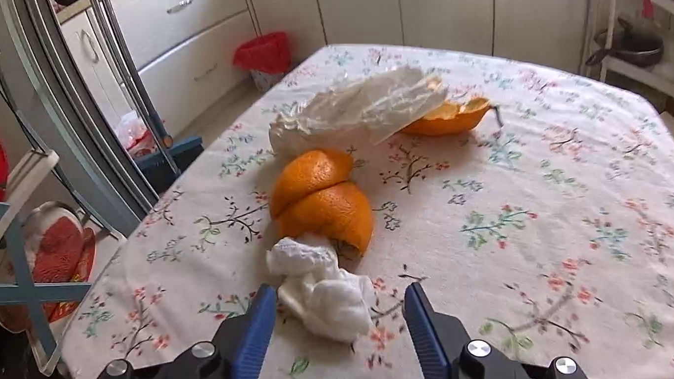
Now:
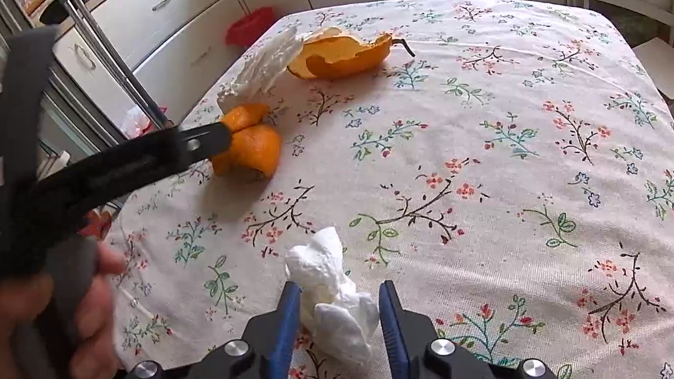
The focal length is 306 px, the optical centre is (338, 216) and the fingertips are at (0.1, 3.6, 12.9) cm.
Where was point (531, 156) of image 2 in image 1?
[626, 258]
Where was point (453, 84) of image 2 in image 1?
[547, 168]
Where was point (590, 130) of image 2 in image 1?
[661, 230]
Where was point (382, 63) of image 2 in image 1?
[473, 129]
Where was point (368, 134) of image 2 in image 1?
[478, 217]
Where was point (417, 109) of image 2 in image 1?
[520, 193]
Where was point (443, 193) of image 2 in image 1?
[567, 298]
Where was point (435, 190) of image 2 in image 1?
[558, 293]
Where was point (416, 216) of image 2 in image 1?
[546, 323]
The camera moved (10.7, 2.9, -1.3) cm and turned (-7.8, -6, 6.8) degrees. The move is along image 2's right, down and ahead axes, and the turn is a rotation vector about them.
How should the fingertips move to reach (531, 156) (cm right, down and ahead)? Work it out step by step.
Match in image 1: (626, 258)
Lens distortion: too large to triangulate
Depth: about 14.4 cm
Right of the camera: about 10.8 cm
Down from the camera: about -3.4 cm
Offset = (right, down, depth) - fingertips = (10.8, -3.4, 14.4) - (0.1, 3.6, 12.9) = (10.7, -7.0, 1.5) cm
Would the fingertips close on that exact spot? no
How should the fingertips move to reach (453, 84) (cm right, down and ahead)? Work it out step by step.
Match in image 1: (547, 168)
Lens distortion: too large to triangulate
Depth: about 19.5 cm
Right of the camera: about 8.3 cm
Down from the camera: about -9.6 cm
Offset = (right, down, depth) - fingertips = (8.3, -9.6, 19.5) - (0.1, 3.6, 12.9) = (8.2, -13.2, 6.6) cm
Would the fingertips close on that exact spot? no
